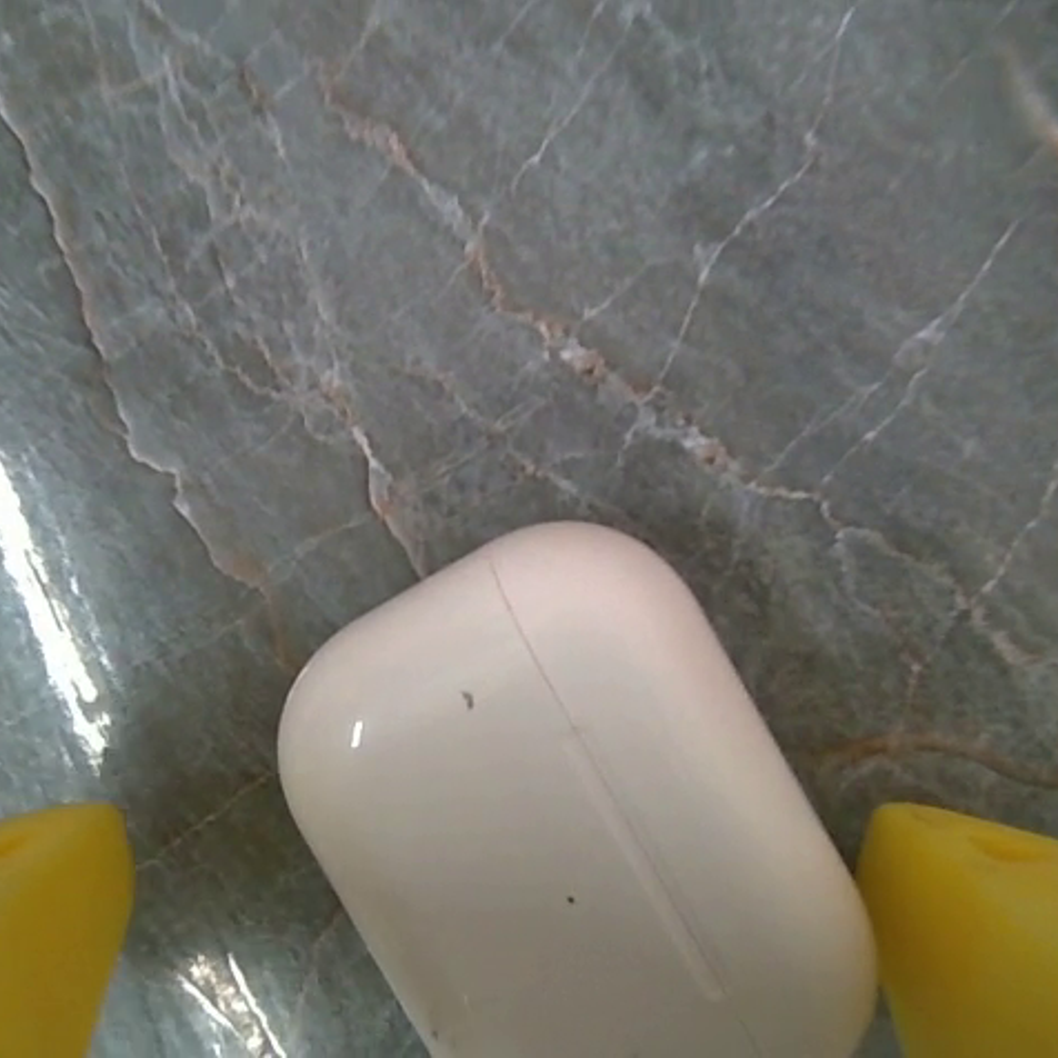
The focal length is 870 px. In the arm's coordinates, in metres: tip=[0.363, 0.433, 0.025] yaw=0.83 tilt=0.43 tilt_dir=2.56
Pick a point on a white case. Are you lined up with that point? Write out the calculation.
White case: at (559, 823)
Where the gripper would land: (494, 844)
Error right in the picture ≈ 0.007 m
Error up in the picture ≈ 0.009 m
Picture right, in the arm's axes = (cos(yaw), sin(yaw)) = (cos(0.83), sin(0.83)) = (0.675, 0.738)
Picture up, in the arm's axes = (-sin(yaw), cos(yaw)) = (-0.738, 0.675)
Move = error right * picture right + error up * picture up = 0.007 * (0.675, 0.738) + 0.009 * (-0.738, 0.675) = (-0.002, 0.011) m
Goal = tip + move = (0.363, 0.433) + (-0.002, 0.011) = (0.361, 0.444) m
Distance to move = sqrt((-0.002)^2 + 0.011^2) = 0.011 m
Lined up (within 0.02 m)? 0.011 < 0.02, so yes
